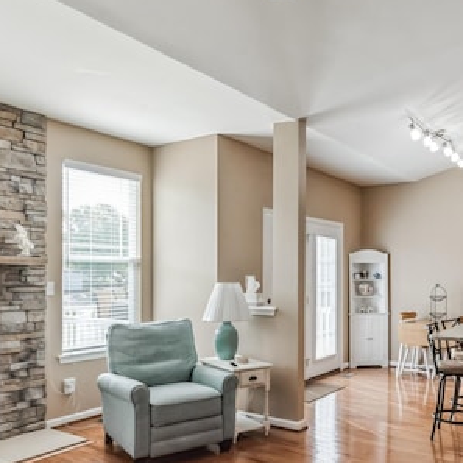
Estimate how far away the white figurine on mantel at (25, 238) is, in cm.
409.4
